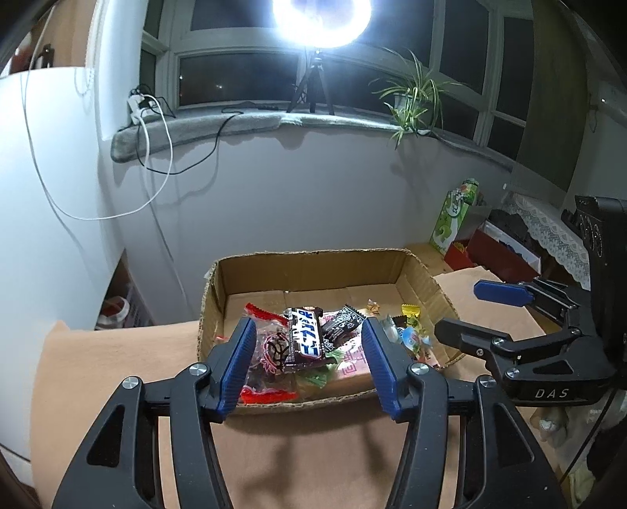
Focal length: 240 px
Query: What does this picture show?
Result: It shows black gripper jaws with blue pads in front of an open cardboard box holding colorful wrapped snacks, with a lit ring light by the window behind.
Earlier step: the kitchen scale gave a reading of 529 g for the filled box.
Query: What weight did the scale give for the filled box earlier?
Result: The scale gave 529 g for the filled box.
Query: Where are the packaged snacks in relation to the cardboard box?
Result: The packaged snacks are inside the cardboard box.
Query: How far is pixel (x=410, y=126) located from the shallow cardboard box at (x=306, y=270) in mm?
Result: 483 mm
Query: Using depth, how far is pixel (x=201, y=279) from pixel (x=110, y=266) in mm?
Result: 302 mm
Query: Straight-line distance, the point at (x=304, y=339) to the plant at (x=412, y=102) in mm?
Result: 656 mm
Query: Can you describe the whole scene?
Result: An open cardboard box of colorful wrapped items sits on a tan surface, with black and blue gripper parts in front of it and to the right. Behind it is a pale wall below a curved row of dark windows, where a bright ring light on a tripod and a green leafy plant stand on the sill. White and black cables hang down on the left.
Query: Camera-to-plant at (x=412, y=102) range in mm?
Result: 511 mm
